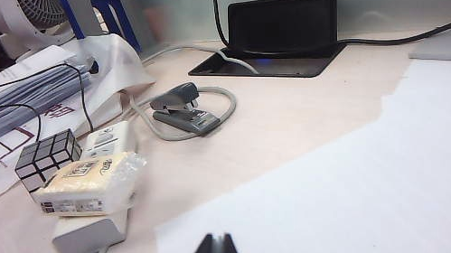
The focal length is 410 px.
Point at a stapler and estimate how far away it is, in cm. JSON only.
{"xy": [174, 107], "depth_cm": 54.0}
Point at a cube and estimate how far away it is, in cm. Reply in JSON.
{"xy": [42, 157], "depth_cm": 45.7}
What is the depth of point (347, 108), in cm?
47.0
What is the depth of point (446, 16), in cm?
58.1
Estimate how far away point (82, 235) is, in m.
0.362
